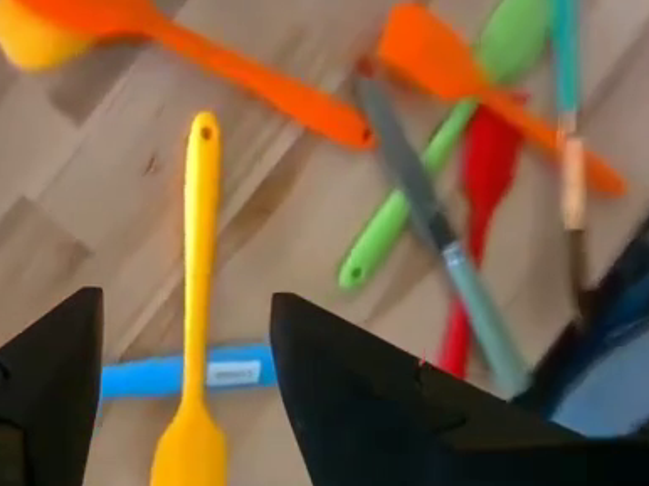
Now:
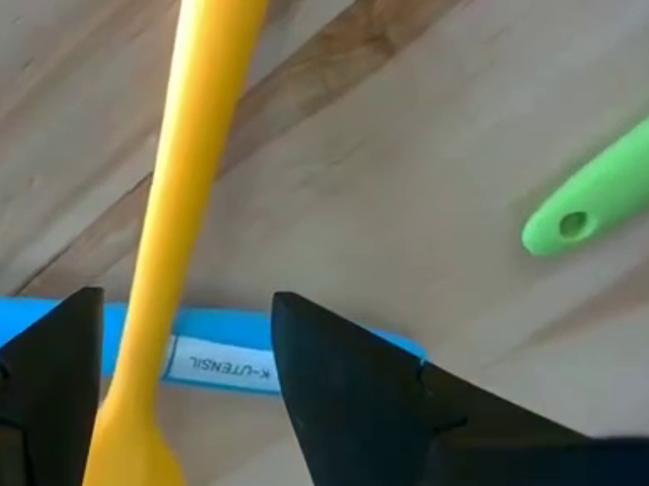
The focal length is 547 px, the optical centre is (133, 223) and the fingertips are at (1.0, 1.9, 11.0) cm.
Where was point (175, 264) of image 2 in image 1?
[202, 318]
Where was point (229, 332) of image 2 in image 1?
[230, 355]
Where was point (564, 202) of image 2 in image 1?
[350, 264]
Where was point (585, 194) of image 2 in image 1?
[357, 259]
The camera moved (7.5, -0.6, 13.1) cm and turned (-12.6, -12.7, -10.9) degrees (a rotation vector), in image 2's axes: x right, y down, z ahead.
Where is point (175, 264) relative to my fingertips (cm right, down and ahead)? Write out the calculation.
In image 1: (202, 318)
Lens distortion: small
With the camera's turn undone = (202, 318) rotated by (12.6, 12.7, 10.9) degrees = (320, 222)
Shift in x = 320 - 175 = 145 px
Pixels from centre = 320 - 133 = 187 px
Depth = (focal length * move right - pixels from centre * move ahead) / shift = (547 * 7.5 - 187 * 13.1) / 145 = (4102.5 - 2449.7) / 145 = 1652.8 / 145 = 11.4 cm
Right of the camera = (x - centre x) * depth / focal length = (175 - 133) * 11.4 / 547 = 0.9 cm
Down from the camera = (y - centre y) * depth / focal length = (264 - 223) * 11.4 / 547 = 0.9 cm
From the fingertips = (right, down, depth) - fingertips = (0.9, 0.9, 11.4) - (1.0, 1.9, 11.0) = (-0.1, -1.0, 0.4) cm
Between the fingers? maybe
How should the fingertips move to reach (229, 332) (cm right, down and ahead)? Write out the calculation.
In image 1: (230, 355)
Lens distortion: small
With the camera's turn undone = (230, 355) rotated by (12.6, 12.7, 10.9) degrees = (340, 265)
Shift in x = 340 - 229 = 111 px
Pixels from centre = 340 - 133 = 207 px
Depth = (focal length * move right - pixels from centre * move ahead) / shift = (547 * 7.5 - 207 * 13.1) / 111 = (4102.5 - 2711.7) / 111 = 1390.8 / 111 = 12.5 cm
Right of the camera = (x - centre x) * depth / focal length = (229 - 133) * 12.5 / 547 = 2.2 cm
Down from the camera = (y - centre y) * depth / focal length = (332 - 223) * 12.5 / 547 = 2.5 cm
From the fingertips = (right, down, depth) - fingertips = (2.2, 2.5, 12.5) - (1.0, 1.9, 11.0) = (1.2, 0.6, 1.5) cm
Between the fingers? maybe
